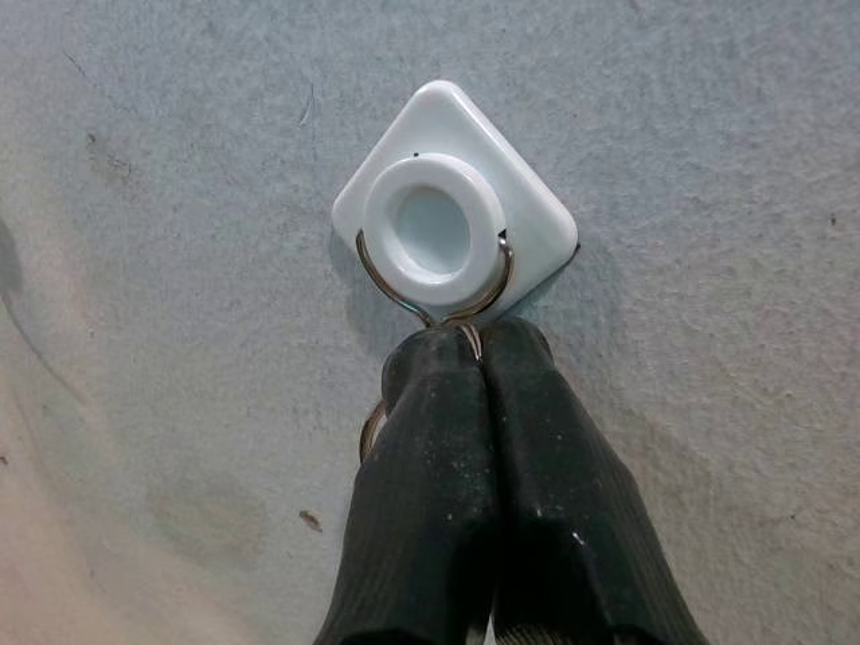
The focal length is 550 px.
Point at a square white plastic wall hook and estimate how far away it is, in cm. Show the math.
Position in the image: (444, 184)
Edges: (380, 140), (521, 297)
Apparent size = sqrt((521 - 380)**2 + (297 - 140)**2) = 211 px
True size ~ 4.0 cm
Distance from the camera = focal length * true size / apparent size = 550 * 4.0 / 211 = 10.4 cm
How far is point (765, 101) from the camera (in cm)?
7.7
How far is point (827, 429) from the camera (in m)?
0.09
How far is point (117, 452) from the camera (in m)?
0.23
